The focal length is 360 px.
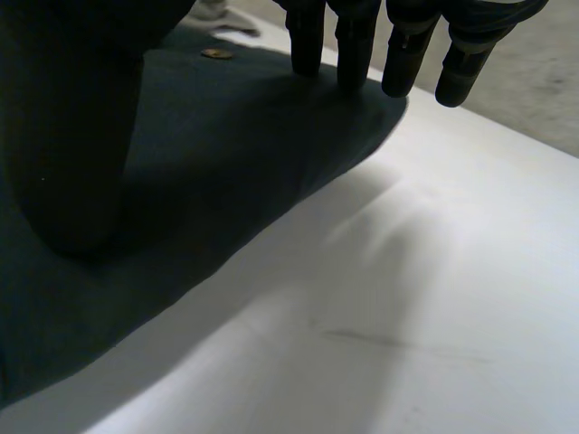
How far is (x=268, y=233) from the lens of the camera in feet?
0.645

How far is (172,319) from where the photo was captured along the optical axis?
14.2 cm

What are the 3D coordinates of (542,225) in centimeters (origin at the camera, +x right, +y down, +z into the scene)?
(20.5, 0.9, 28.3)

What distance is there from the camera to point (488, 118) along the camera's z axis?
542mm

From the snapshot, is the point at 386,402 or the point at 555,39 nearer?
the point at 386,402

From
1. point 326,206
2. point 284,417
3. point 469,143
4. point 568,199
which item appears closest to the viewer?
point 284,417

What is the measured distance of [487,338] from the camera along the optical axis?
0.567ft

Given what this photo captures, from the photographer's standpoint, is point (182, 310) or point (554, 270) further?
point (554, 270)

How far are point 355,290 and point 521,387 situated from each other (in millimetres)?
82

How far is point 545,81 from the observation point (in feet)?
1.594

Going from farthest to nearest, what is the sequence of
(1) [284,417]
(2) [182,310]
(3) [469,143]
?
(3) [469,143], (2) [182,310], (1) [284,417]

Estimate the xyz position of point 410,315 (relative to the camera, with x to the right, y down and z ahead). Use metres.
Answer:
(0.060, 0.049, 0.173)

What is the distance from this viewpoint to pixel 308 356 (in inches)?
5.64

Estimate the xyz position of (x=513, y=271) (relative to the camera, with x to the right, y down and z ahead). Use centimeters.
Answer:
(14.3, 3.6, 22.2)

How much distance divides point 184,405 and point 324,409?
0.049m

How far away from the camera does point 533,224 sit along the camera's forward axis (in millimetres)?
281

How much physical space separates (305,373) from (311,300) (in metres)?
0.037

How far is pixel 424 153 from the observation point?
0.345 m

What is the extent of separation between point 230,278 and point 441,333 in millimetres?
104

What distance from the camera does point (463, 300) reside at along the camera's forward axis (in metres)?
0.191

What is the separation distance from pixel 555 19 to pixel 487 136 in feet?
0.589

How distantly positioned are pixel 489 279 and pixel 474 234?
0.045 metres

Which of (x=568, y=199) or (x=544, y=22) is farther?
(x=544, y=22)
